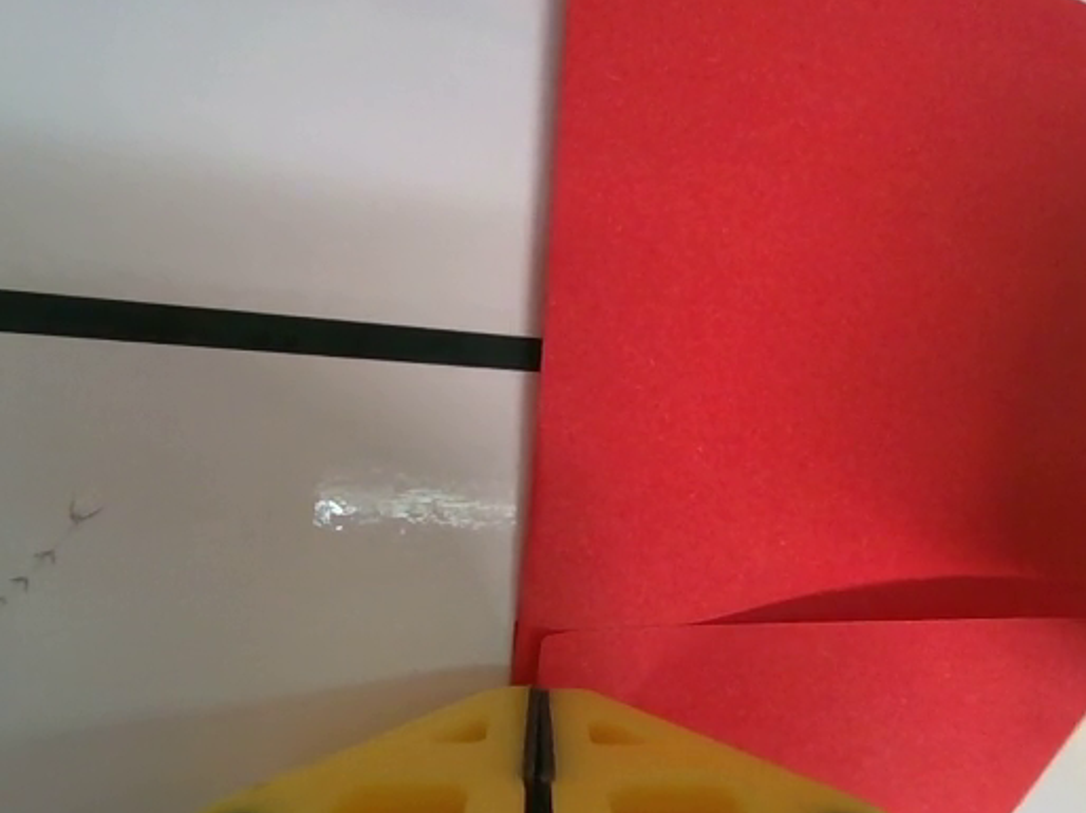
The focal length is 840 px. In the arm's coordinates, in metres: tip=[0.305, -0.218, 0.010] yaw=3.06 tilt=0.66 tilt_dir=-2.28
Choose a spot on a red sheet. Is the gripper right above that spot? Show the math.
Red sheet: pixel (820, 406)
Going straight down, the gripper lands at: (528, 719)
Error right in the picture ≈ 0.041 m
Error up in the picture ≈ 0.037 m
Picture right, in the arm's axes = (cos(yaw), sin(yaw)) = (cos(3.06), sin(3.06)) = (-0.997, 0.082)
Picture up, in the arm's axes = (-sin(yaw), cos(yaw)) = (-0.082, -0.997)
Move = error right × picture right + error up × picture up = 0.041 × (-0.997, 0.082) + 0.037 × (-0.082, -0.997) = (-0.044, -0.034) m
Target = tip + move = (0.305, -0.218) + (-0.044, -0.034) = (0.261, -0.252) m
Distance to move = √((-0.044)² + (-0.034)²) = 0.056 m
Lined up (within 0.02 m)? 0.056 ≥ 0.02, so no
